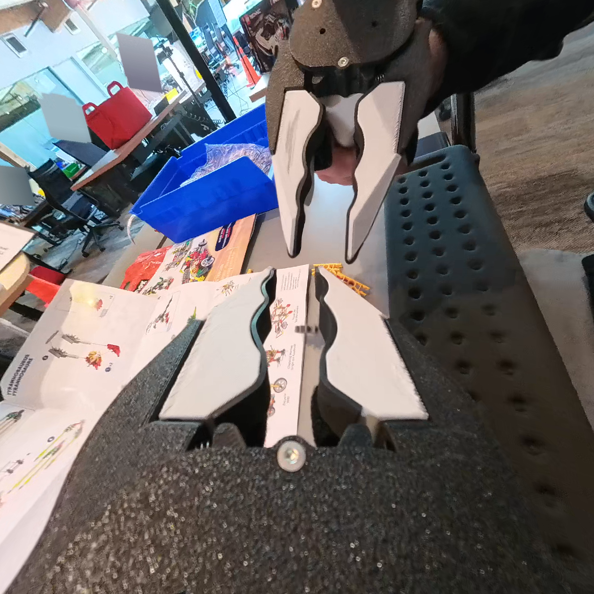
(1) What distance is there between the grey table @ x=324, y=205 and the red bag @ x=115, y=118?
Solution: 2.505 m.
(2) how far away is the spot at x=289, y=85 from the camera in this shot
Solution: 0.158 m.
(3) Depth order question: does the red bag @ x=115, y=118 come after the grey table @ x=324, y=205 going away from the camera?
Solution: Yes.
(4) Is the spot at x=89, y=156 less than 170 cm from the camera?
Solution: No.
